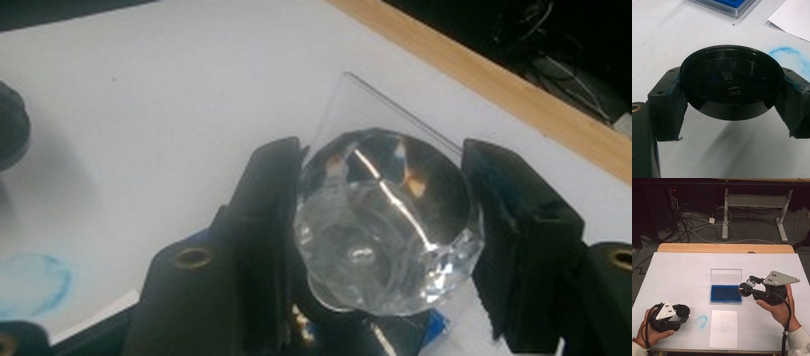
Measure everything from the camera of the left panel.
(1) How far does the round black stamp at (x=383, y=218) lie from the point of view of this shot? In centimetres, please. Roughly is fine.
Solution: around 9 cm
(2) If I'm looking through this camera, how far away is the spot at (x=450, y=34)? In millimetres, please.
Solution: around 1519 mm
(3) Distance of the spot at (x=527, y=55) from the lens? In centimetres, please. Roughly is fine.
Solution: around 182 cm
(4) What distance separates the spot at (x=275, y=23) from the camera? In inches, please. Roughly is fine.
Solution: around 21 in
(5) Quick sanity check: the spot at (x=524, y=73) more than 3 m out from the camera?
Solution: no
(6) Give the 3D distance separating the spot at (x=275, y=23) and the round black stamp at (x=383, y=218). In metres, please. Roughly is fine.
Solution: around 0.47 m
